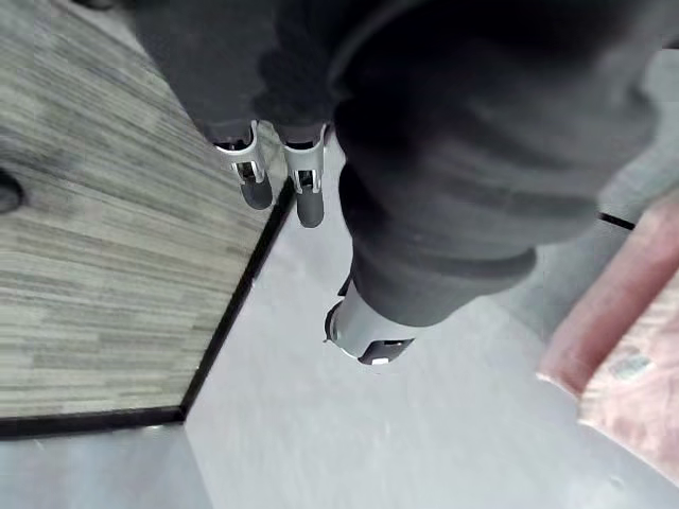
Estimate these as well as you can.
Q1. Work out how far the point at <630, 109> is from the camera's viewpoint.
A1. 5.0 centimeters

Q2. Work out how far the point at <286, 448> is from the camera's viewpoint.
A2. 60.8 centimeters

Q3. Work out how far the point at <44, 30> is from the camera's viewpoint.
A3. 43.6 centimeters

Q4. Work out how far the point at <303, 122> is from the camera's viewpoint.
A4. 8.8 centimeters

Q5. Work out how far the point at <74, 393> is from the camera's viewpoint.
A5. 74.0 centimeters

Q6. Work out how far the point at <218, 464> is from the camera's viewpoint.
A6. 72.6 centimeters

